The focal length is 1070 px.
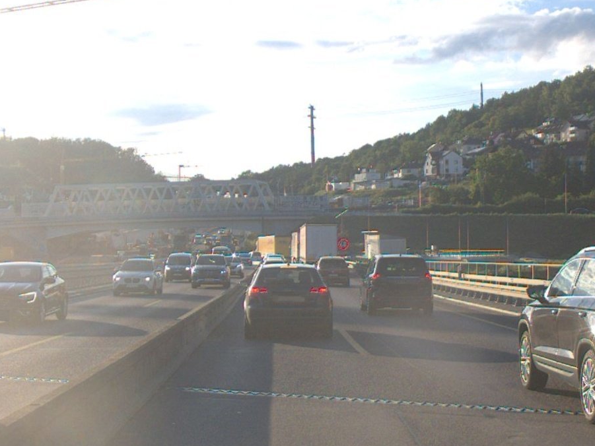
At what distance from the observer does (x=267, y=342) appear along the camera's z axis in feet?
64.1

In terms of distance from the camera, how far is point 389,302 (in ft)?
93.3

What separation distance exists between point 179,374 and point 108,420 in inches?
209

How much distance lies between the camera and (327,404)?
11.1m

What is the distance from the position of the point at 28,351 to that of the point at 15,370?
3.08 m

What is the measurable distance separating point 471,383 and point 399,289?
15638 mm

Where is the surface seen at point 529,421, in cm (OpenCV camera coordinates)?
(217, 177, 990)

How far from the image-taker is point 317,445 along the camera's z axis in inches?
350

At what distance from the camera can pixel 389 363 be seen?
51.1ft

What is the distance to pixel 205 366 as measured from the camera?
1540 cm

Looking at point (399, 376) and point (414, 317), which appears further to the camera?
point (414, 317)

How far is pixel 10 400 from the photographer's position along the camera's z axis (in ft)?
39.6

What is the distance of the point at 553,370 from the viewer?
455 inches

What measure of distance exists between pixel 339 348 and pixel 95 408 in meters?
10.1

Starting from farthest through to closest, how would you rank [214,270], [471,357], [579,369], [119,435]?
[214,270]
[471,357]
[579,369]
[119,435]

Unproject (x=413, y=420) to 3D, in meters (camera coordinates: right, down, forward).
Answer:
(1.11, 1.80, 10.14)

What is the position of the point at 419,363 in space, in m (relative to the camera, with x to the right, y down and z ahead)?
(1.77, 1.96, 15.41)

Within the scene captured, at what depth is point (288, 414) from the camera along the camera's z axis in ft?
34.2

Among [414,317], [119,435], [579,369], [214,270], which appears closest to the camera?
[119,435]

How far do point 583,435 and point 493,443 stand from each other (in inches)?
39.7

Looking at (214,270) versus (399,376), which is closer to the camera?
(399,376)

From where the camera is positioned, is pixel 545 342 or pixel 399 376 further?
pixel 399 376

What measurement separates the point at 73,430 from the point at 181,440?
69.8 inches
